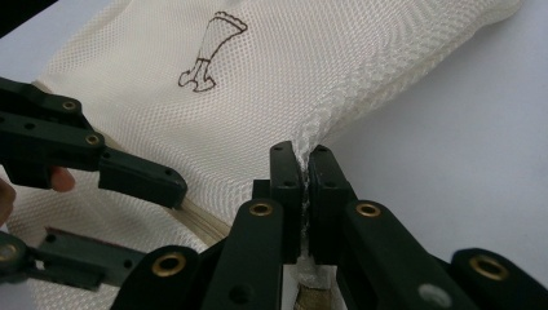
Of the two, pixel x=473, y=145 and pixel x=29, y=29, which is closest to the camera? Answer: pixel x=473, y=145
is the camera less than 2.4 inches away from pixel x=153, y=181
True or false? Answer: False
Does pixel x=54, y=158 lie beyond 10 inches of the camera? True or false? Answer: False
